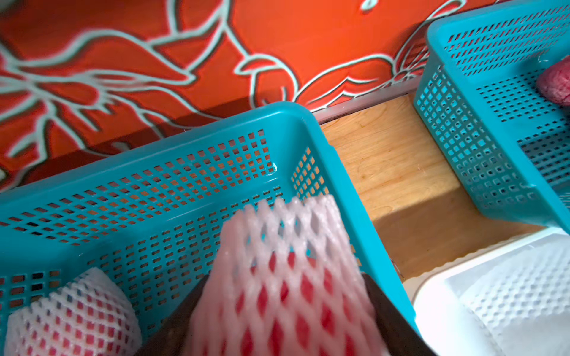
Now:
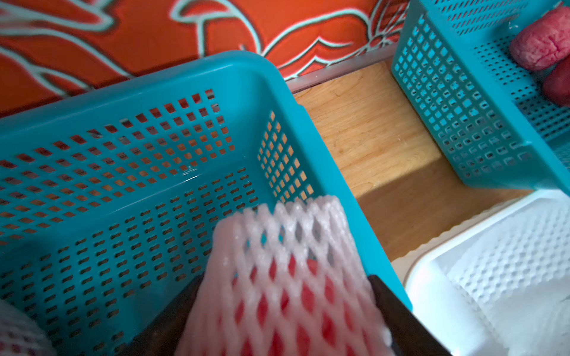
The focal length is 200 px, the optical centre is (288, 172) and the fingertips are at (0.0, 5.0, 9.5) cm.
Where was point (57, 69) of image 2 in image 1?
[154, 110]
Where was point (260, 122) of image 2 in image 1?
[296, 152]
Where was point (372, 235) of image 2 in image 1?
[380, 246]
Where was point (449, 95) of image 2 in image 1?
[465, 133]
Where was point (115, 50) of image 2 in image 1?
[192, 96]
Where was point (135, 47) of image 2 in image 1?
[206, 94]
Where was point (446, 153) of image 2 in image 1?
[464, 184]
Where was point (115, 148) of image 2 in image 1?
[185, 171]
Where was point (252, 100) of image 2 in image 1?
[291, 136]
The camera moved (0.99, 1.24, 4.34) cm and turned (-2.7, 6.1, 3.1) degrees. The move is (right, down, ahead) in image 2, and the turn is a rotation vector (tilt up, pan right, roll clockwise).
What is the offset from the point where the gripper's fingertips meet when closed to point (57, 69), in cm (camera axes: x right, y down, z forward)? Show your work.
Match in image 1: (154, 110)
Lens distortion: small
Without the rotation = (154, 110) rotated by (2.7, -6.1, -3.1) degrees = (114, 102)
Shift in x = 114 - 57 = 57 px
Pixels from centre = 114 - 288 = -174 px
Depth = (focal length * move right - pixels from centre * move ahead) / shift = (200 * 0.99 - (-174) * 4.34) / 57 = (198 - (-755.16)) / 57 = 953.16 / 57 = 16.7 cm
Right of the camera: about -19.4 cm
Down from the camera: about -8.1 cm
From the fingertips = (right, down, depth) - fingertips = (-19.4, -8.1, 16.7) - (0.0, 5.0, 9.5) = (-19.4, -13.1, 7.2) cm
Between the fingers? no
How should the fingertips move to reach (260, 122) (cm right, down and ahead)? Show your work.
Match in image 1: (296, 152)
Lens distortion: small
Without the rotation = (296, 152) rotated by (2.7, -6.1, -3.1) degrees = (273, 143)
Shift in y = 143 - 122 = 21 px
Pixels from centre = 143 - 172 = -29 px
Depth = (focal length * move down - pixels from centre * move ahead) / shift = (200 * 1.24 - (-29) * 4.34) / 21 = (248 - (-125.86)) / 21 = 373.86 / 21 = 17.8 cm
Right of the camera: about -2.5 cm
Down from the camera: about -4.2 cm
From the fingertips = (right, down, depth) - fingertips = (-2.5, -4.2, 17.8) - (0.0, 5.0, 9.5) = (-2.5, -9.2, 8.3) cm
Between the fingers? no
